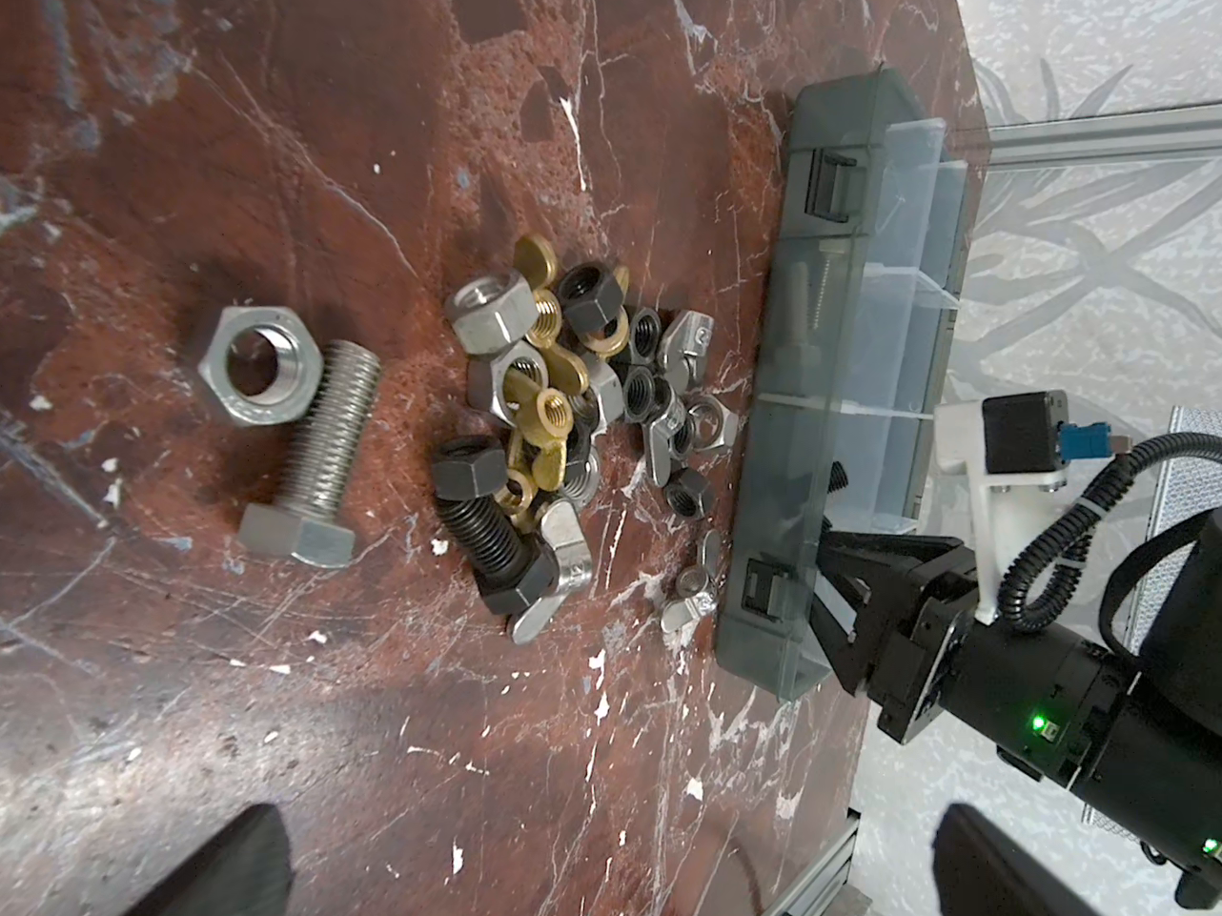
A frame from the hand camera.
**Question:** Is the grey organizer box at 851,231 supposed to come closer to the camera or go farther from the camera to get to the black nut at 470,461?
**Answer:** closer

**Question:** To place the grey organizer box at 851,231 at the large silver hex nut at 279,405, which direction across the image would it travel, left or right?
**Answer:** left

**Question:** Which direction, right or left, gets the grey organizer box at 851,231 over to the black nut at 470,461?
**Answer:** left

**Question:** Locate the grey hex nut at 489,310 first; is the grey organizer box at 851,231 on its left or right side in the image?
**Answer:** right

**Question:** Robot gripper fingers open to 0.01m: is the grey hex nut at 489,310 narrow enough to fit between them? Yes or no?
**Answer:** No.

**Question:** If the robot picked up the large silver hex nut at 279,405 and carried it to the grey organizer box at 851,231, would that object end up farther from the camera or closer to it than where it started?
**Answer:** farther

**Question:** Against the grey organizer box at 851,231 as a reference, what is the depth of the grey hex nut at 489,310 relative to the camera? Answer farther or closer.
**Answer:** closer

